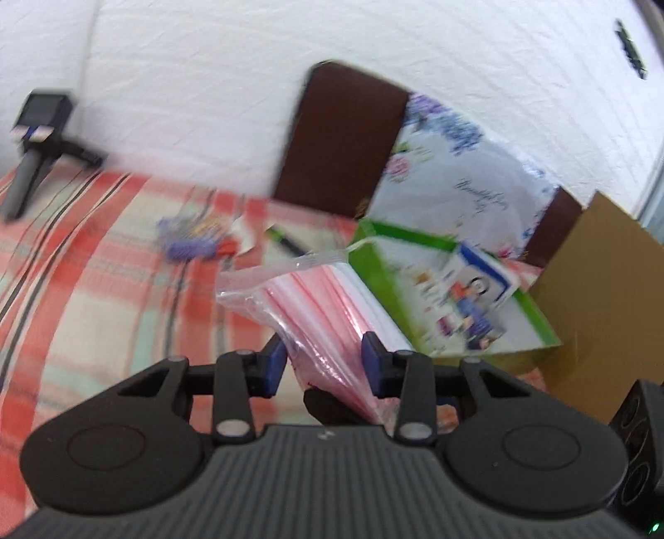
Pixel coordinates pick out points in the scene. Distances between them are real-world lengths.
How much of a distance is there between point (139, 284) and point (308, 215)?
0.971 feet

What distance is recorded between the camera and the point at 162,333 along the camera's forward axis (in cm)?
23.5

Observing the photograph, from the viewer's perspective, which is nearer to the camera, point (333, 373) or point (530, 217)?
point (333, 373)

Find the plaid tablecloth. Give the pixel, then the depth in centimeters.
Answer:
(83, 290), 22.6 centimeters

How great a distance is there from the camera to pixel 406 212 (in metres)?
0.557

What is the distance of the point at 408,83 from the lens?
16.75 inches

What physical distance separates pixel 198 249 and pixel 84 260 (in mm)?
130

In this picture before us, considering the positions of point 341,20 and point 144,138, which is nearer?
point 341,20

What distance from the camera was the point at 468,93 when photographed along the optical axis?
44.6 cm

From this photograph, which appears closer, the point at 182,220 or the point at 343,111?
the point at 182,220

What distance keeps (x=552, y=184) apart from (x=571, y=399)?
1.703ft

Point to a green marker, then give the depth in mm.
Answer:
(286,242), 391 mm

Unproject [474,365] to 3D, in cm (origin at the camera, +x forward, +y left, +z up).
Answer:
(8.8, -4.9, -3.2)

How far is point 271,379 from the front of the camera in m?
0.098

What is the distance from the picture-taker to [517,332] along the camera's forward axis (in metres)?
0.405

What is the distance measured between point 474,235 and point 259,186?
1.511 feet

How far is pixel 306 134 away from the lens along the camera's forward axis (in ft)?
1.456

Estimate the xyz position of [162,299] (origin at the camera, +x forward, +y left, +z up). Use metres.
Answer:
(0.261, 0.151, -0.030)

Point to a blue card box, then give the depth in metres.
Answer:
(191, 240), 0.308 metres

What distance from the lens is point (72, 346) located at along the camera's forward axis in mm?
183

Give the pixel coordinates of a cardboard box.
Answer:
(602, 315)

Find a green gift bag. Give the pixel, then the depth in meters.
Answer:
(452,302), 0.332 meters
